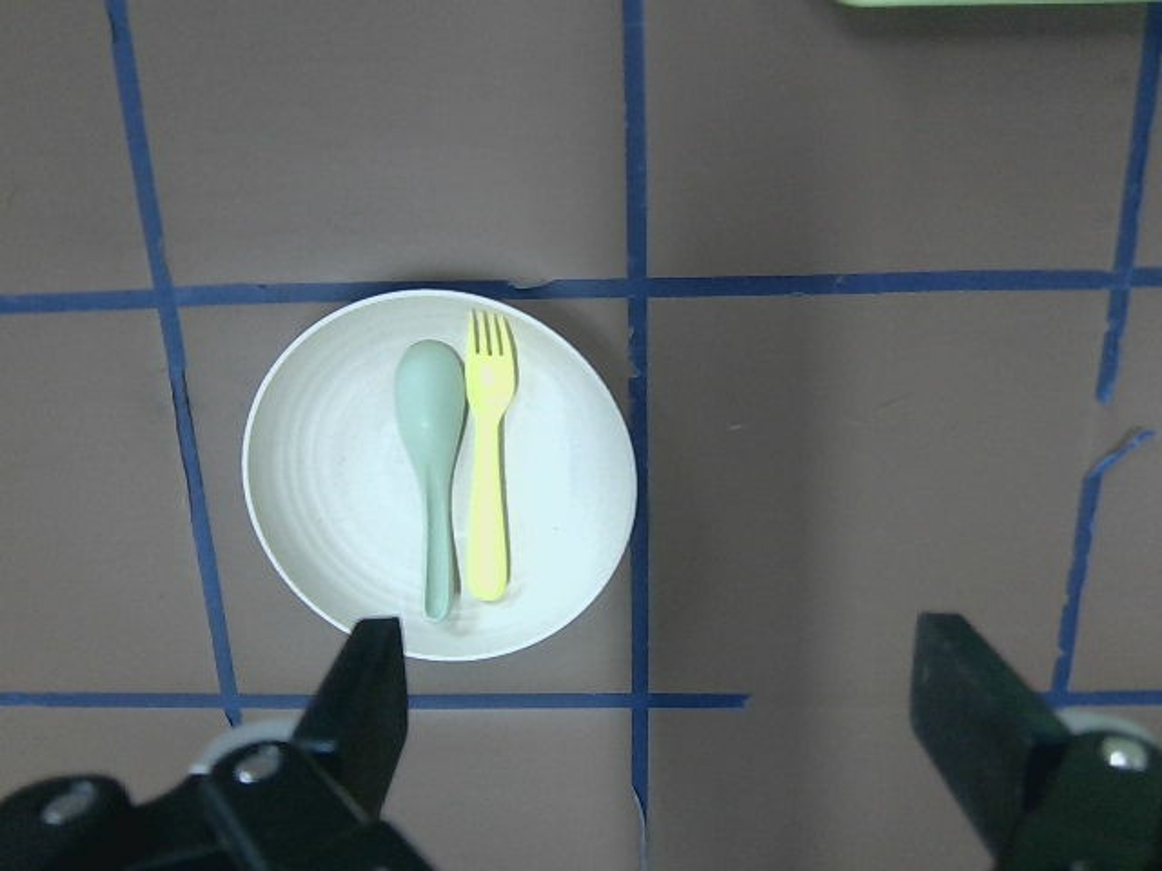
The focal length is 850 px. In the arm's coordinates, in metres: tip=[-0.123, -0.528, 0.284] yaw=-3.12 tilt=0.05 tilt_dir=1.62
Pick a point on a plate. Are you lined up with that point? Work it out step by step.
Plate: at (327, 492)
Spot straight below the gripper: (629, 364)
Offset right in the picture ~ -0.164 m
Offset up in the picture ~ -0.068 m
Picture right, in the arm's axes = (cos(yaw), sin(yaw)) = (cos(-3.12), sin(-3.12)) = (-1.000, -0.022)
Picture up, in the arm's axes = (-sin(yaw), cos(yaw)) = (0.022, -1.000)
Move = offset right * picture right + offset up * picture up = -0.164 * (-1.000, -0.022) + (-0.068) * (0.022, -1.000) = (0.163, 0.072) m
New position = tip + move = (-0.123, -0.528) + (0.163, 0.072) = (0.040, -0.456) m
Distance to move = sqrt(0.163**2 + 0.072**2) = 0.178 m
Lined up (within 0.02 m)? 0.178 >= 0.02, so no
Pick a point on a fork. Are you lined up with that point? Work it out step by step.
Fork: at (485, 474)
Spot straight below the gripper: (629, 364)
Offset right in the picture ~ -0.075 m
Offset up in the picture ~ -0.055 m
Picture right, in the arm's axes = (cos(yaw), sin(yaw)) = (cos(-3.12), sin(-3.12)) = (-1.000, -0.022)
Picture up, in the arm's axes = (-sin(yaw), cos(yaw)) = (0.022, -1.000)
Move = offset right * picture right + offset up * picture up = -0.075 * (-1.000, -0.022) + (-0.055) * (0.022, -1.000) = (0.074, 0.057) m
New position = tip + move = (-0.123, -0.528) + (0.074, 0.057) = (-0.049, -0.471) m
Distance to move = sqrt(0.074**2 + 0.057**2) = 0.093 m
Lined up (within 0.02 m)? 0.093 >= 0.02, so no
